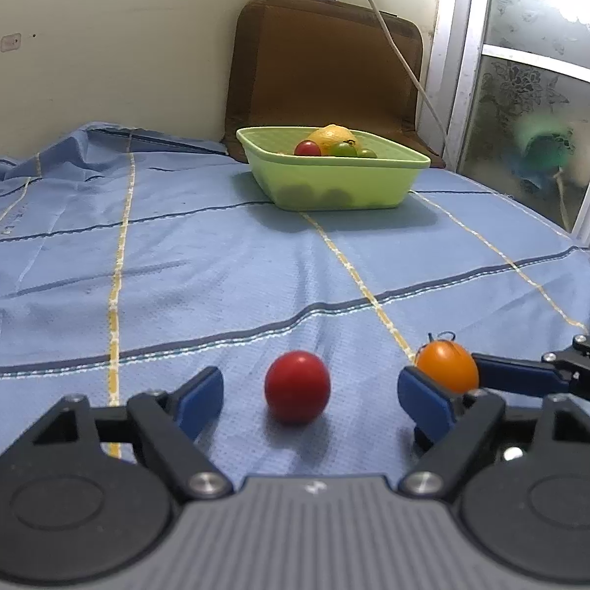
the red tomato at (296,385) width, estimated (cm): 3
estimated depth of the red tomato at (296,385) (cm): 14
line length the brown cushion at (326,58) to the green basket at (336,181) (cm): 35
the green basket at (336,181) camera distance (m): 0.30
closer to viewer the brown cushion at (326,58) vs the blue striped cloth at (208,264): blue striped cloth
